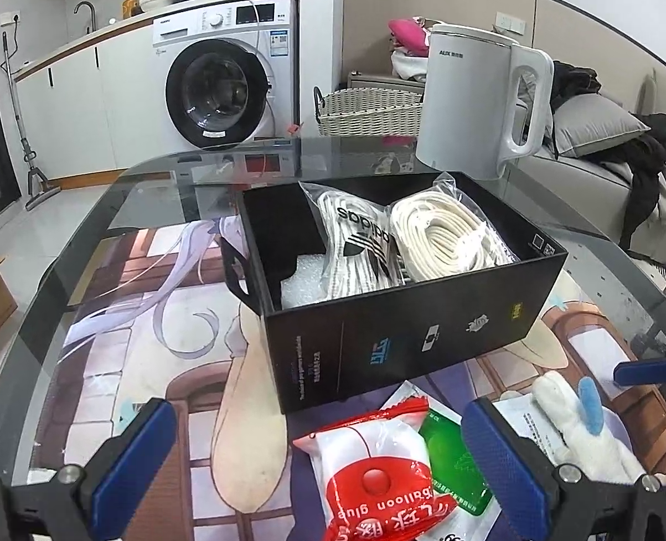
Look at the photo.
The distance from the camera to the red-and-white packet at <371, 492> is 11.1 cm.
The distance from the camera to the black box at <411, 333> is 15.7 cm.
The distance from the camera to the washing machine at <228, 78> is 122.8 cm.
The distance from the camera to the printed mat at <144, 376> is 17.7 cm.
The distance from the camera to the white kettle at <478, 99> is 39.3 cm.
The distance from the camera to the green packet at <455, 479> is 13.2 cm.
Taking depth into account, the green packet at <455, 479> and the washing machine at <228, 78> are 151.2 cm apart.
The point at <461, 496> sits 12.4 cm from the camera.
